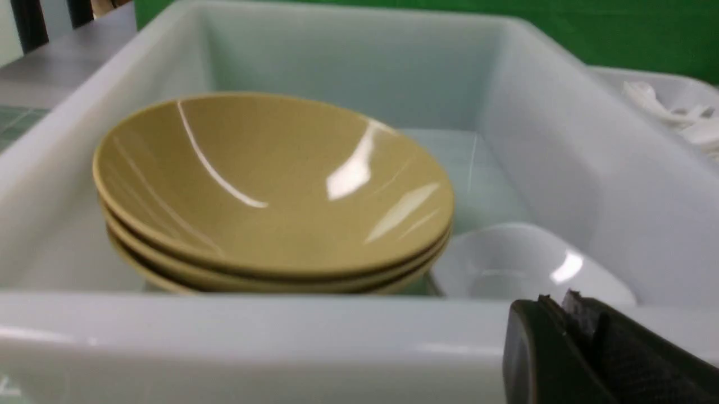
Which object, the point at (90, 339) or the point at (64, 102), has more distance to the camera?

The point at (64, 102).

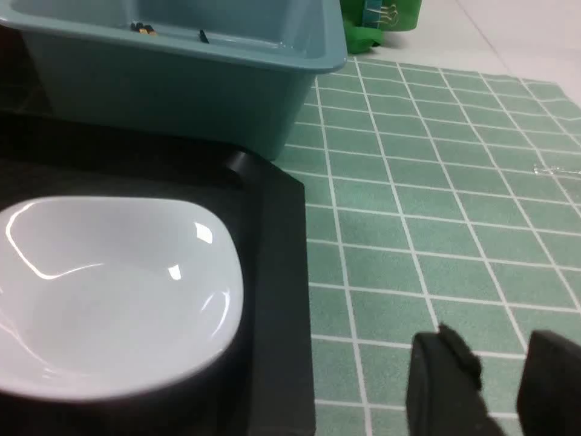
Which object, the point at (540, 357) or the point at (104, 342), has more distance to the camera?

The point at (104, 342).

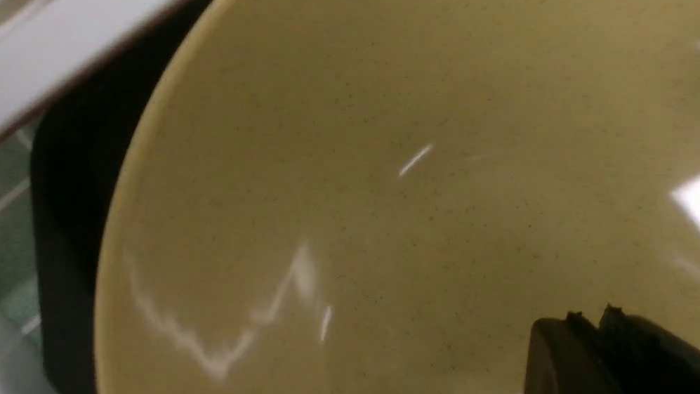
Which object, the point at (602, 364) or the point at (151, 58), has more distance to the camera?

The point at (151, 58).

